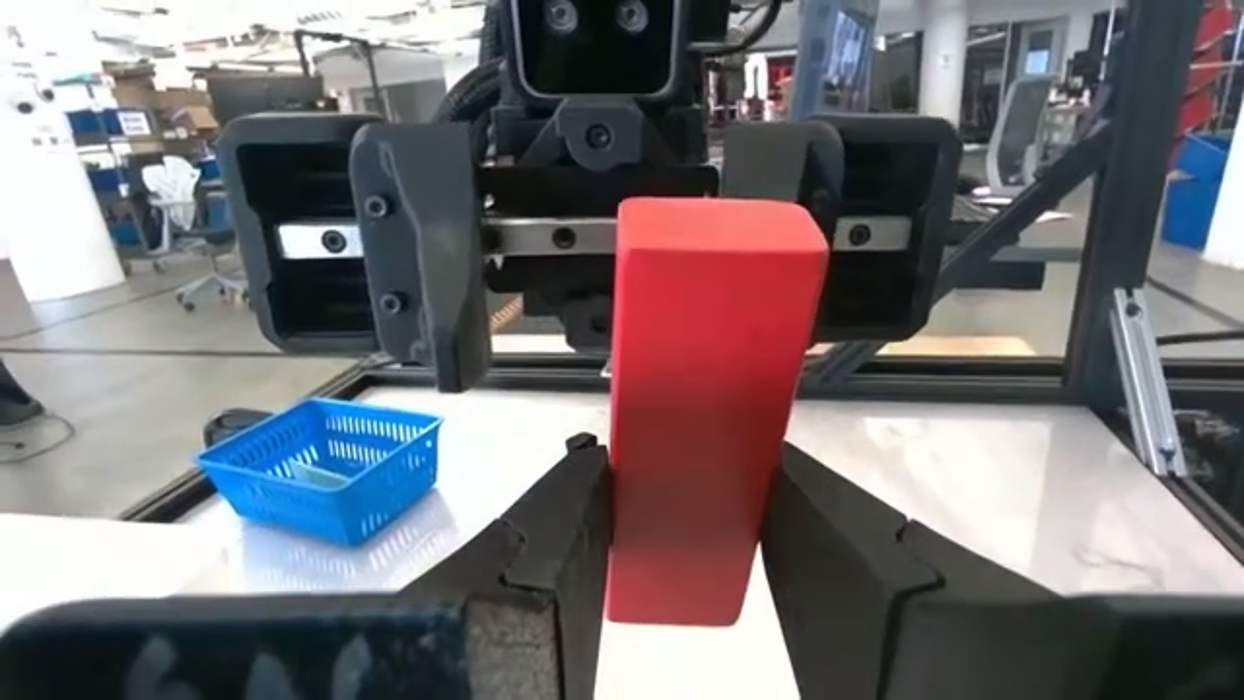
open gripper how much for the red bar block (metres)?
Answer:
0.027
